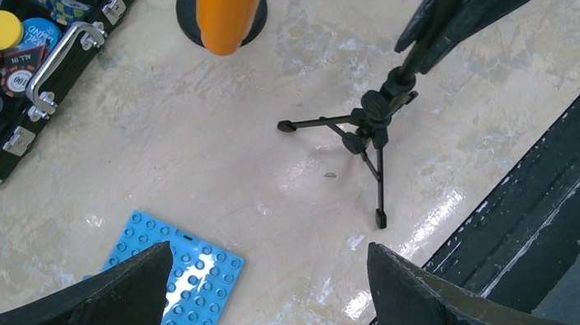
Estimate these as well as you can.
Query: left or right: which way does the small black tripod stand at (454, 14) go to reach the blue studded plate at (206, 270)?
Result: left
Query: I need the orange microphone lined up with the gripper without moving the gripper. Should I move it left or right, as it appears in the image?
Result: right
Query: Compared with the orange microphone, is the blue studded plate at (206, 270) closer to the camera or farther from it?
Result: farther
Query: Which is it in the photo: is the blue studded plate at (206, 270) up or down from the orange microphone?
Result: down
